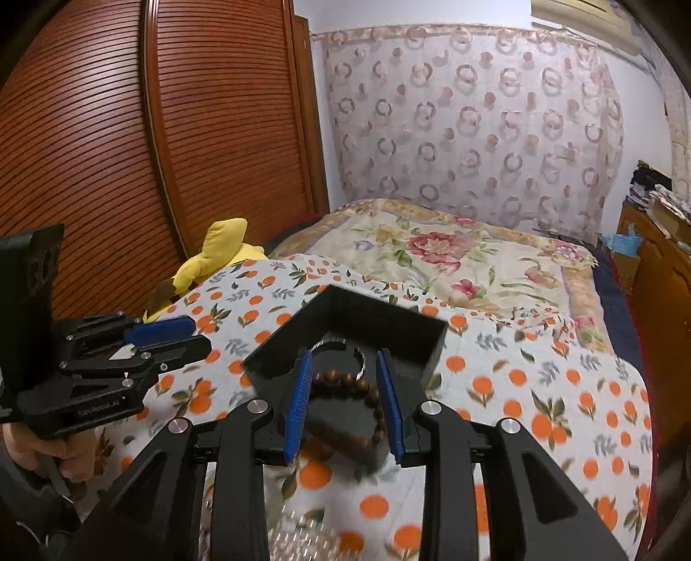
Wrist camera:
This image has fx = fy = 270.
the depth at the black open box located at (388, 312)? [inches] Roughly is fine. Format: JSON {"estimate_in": 10}
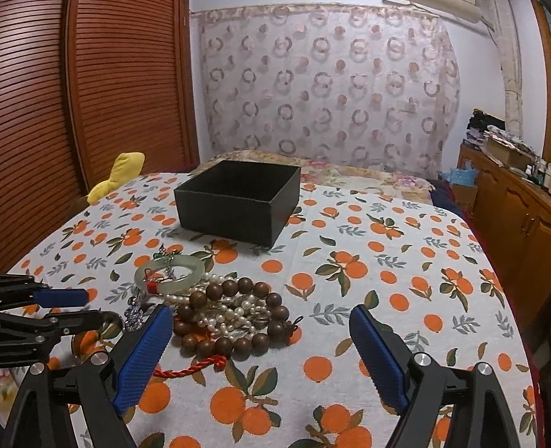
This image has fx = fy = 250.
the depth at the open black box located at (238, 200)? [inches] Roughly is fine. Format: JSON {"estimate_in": 10}
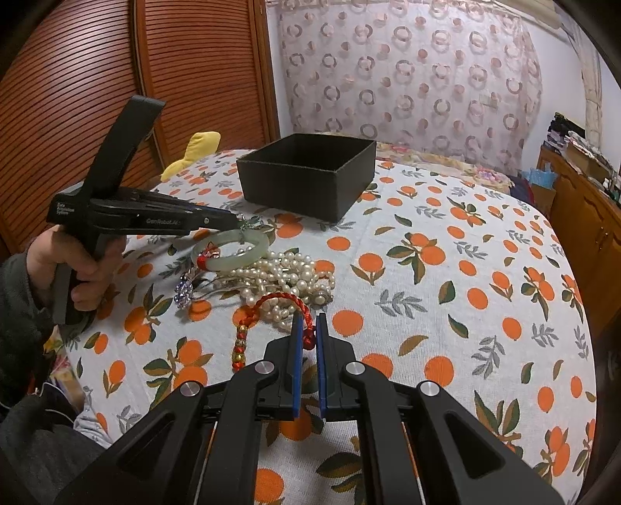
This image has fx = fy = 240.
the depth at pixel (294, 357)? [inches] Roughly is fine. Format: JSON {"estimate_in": 3}
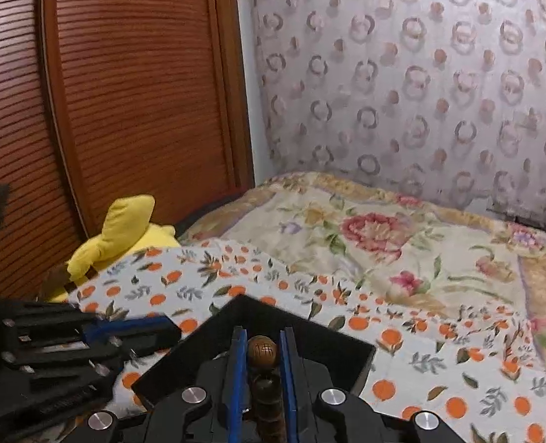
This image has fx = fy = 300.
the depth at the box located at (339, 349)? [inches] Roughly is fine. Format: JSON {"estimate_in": 8}
